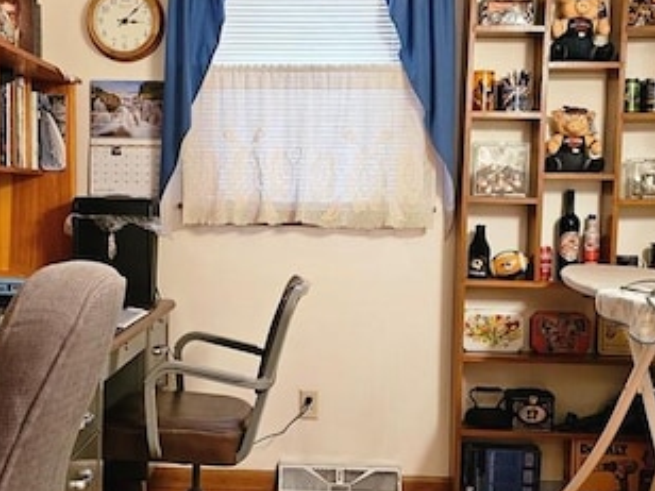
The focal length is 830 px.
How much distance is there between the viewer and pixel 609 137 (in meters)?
3.27

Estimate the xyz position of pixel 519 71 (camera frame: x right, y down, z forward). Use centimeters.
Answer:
(73, -67, 328)

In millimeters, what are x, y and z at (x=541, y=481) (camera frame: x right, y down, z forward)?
(837, 935, 3340)

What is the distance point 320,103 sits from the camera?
321cm

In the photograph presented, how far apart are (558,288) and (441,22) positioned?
1.11 meters

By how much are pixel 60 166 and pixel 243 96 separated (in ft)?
2.47

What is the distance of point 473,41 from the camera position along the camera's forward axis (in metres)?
3.12

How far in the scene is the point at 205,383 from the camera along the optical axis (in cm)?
337

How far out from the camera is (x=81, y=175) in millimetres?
3243

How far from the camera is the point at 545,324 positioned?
3.30 m

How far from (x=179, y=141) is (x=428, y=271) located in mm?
1095

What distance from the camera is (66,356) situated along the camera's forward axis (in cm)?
108

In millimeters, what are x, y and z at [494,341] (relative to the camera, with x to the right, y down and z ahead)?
(649, 378, 3320)

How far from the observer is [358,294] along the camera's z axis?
3.29 metres

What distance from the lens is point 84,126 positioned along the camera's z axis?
3240 millimetres

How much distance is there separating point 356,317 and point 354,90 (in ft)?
2.91

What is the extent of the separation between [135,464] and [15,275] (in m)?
0.85

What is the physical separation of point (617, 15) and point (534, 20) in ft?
1.03
